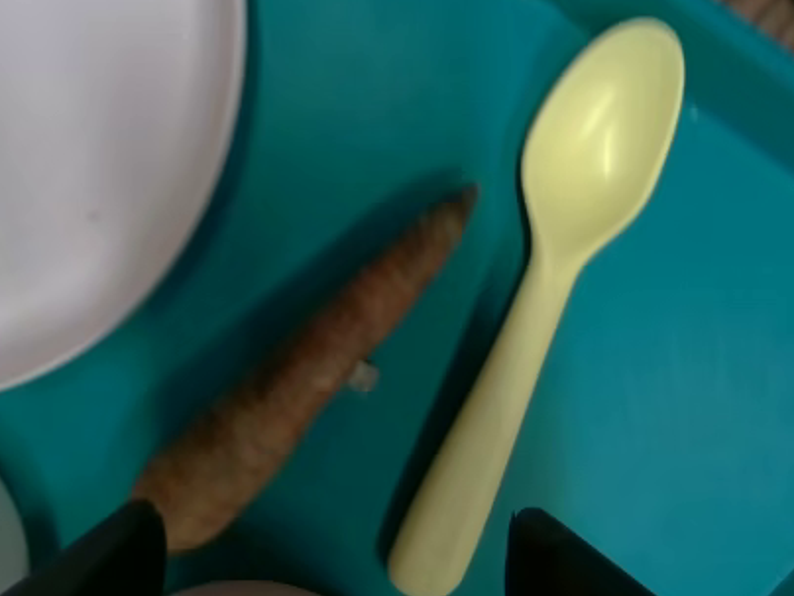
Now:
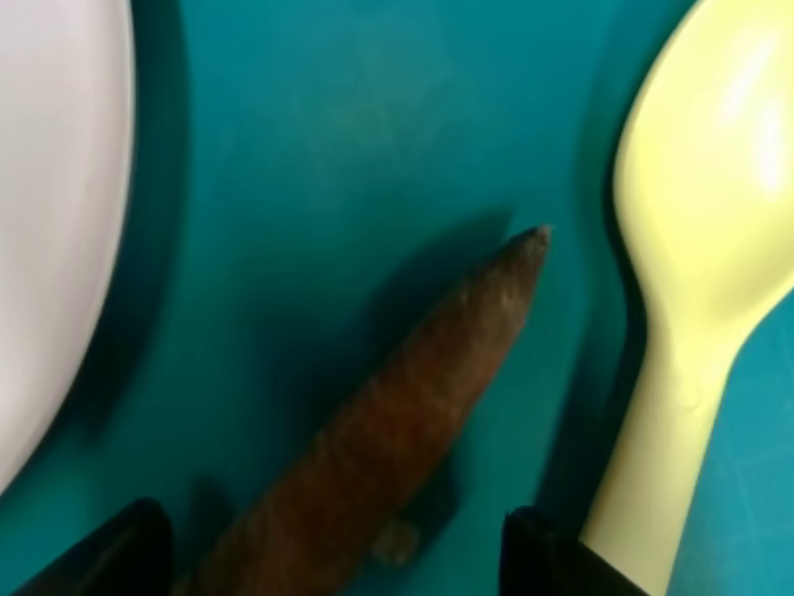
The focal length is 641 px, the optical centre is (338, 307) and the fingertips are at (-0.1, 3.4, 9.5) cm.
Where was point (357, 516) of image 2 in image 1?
[348, 348]
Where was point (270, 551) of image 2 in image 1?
[292, 366]
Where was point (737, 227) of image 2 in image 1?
[587, 195]
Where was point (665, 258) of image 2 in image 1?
[545, 209]
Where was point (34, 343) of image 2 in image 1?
[139, 228]
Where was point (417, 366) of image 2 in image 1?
[391, 258]
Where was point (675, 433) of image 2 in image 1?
[538, 318]
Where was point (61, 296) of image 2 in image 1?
[165, 198]
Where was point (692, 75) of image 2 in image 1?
[570, 103]
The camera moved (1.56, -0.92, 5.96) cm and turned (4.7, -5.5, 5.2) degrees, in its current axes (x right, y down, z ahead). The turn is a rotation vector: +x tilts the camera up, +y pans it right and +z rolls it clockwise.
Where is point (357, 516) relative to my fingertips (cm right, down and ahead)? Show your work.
In image 1: (348, 348)
Lens distortion: small
Corrected for the turn = (348, 348) rotated by (-4.7, 5.5, -5.2) degrees = (416, 398)
Disparity in y = 398 − 516 = -118 px
Pixels from centre = 398 − 307 = 91 px
Depth = (focal length × move down − pixels from centre × move ahead) ÷ disparity = (641 × (-0.92) − 91 × 5.96) ÷ (-118) = (-589.72 − 542.36) ÷ (-118) = -1132.08 ÷ (-118) = 9.6 cm
Right of the camera = (x − centre x) × depth ÷ focal length = (357 − 338) × 9.6 ÷ 641 = 0.3 cm
Down from the camera = (y − centre y) × depth ÷ focal length = (516 − 307) × 9.6 ÷ 641 = 3.1 cm
Offset = (right, down, depth) − fingertips = (0.3, 3.1, 9.6) − (-0.1, 3.4, 9.5) = (0.4, -0.3, 0.1) cm
Between the fingers? yes
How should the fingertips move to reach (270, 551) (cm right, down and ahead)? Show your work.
In image 1: (292, 366)
Lens distortion: small
Corrected for the turn = (292, 366) rotated by (-4.7, 5.5, -5.2) degrees = (361, 421)
Disparity in y = 421 − 551 = -130 px
Pixels from centre = 421 − 307 = 114 px
Depth = (focal length × move down − pixels from centre × move ahead) ÷ disparity = (641 × (-0.92) − 114 × 5.96) ÷ (-130) = (-589.72 − 679.44) ÷ (-130) = -1269.16 ÷ (-130) = 9.8 cm
Right of the camera = (x − centre x) × depth ÷ focal length = (270 − 338) × 9.8 ÷ 641 = -1.0 cm
Down from the camera = (y − centre y) × depth ÷ focal length = (551 − 307) × 9.8 ÷ 641 = 3.7 cm
Offset = (right, down, depth) − fingertips = (-1.0, 3.7, 9.8) − (-0.1, 3.4, 9.5) = (-0.9, 0.3, 0.3) cm
Between the fingers? yes
